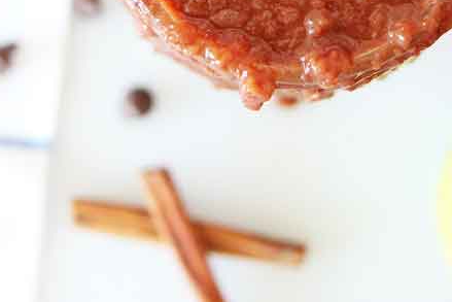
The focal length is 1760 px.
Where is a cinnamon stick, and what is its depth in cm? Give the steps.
Position in the image: (202, 228)
Opposite edges: (71, 208), (306, 256)
Apparent size = sqrt((306 - 71)**2 + (256 - 208)**2) = 240 px
True size ~ 6.4 cm
Depth = focal length * true size / apparent size = 1760 * 6.4 / 240 = 46.9 cm
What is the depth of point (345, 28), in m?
0.389
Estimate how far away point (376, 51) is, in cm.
38.8
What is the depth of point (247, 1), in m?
0.386
